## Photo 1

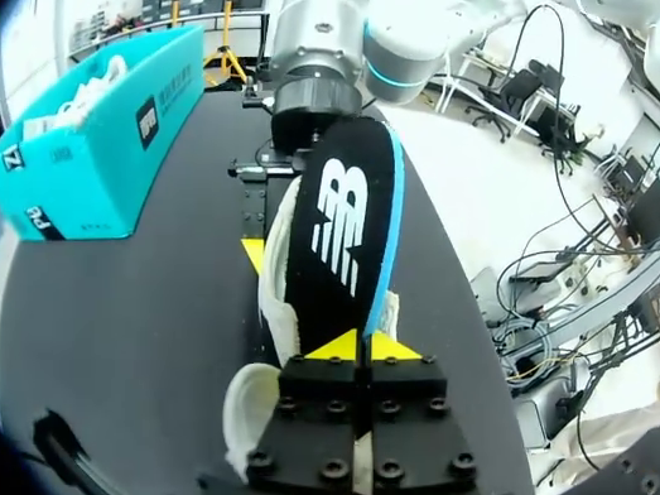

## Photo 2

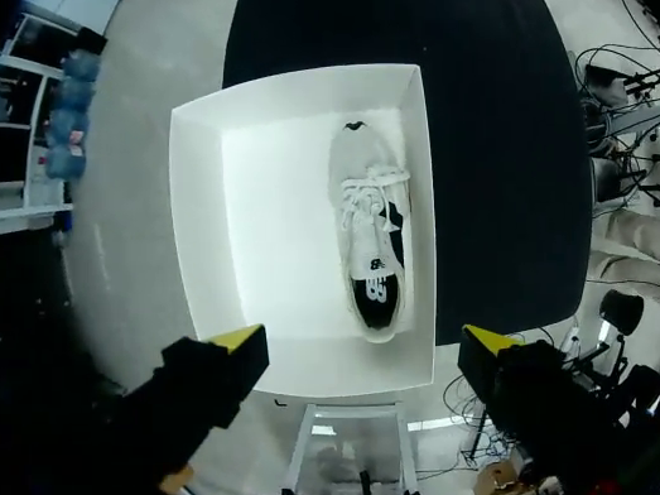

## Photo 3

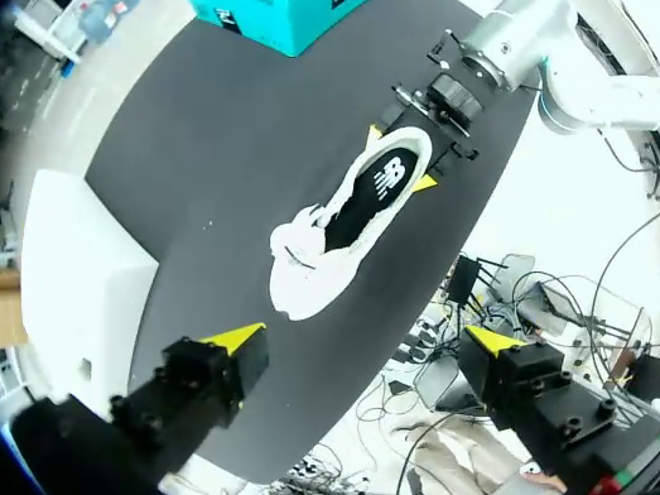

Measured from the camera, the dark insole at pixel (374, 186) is 34.6 centimeters away.
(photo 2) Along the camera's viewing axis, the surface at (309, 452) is 108.8 centimeters out.
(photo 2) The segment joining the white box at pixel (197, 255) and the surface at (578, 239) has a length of 66.3 centimeters.
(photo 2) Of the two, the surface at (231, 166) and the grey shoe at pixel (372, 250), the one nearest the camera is the grey shoe at pixel (372, 250).
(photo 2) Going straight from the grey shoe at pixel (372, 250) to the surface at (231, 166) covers 27.3 centimeters.
